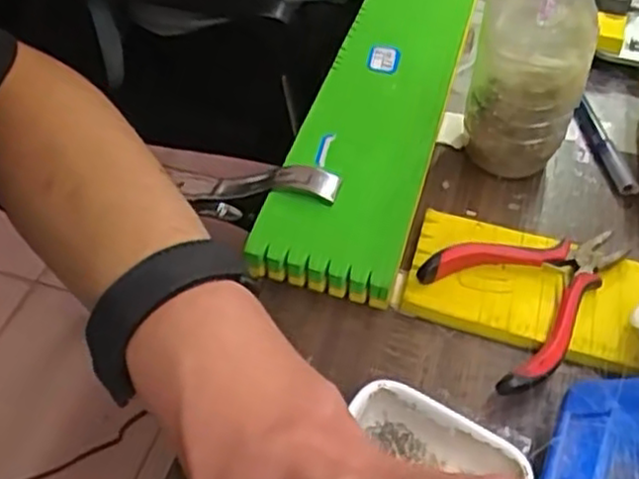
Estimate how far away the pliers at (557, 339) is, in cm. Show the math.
Edge pixels: (426, 260), (623, 260)
True size parallel to the image plane ≈ 10.2 cm
Size in the image = 623 - 426 = 197 px
Focal length ≈ 700 px
Distance = focal length * true size / size in the image = 700 * 10.2 / 197 = 36.2 cm
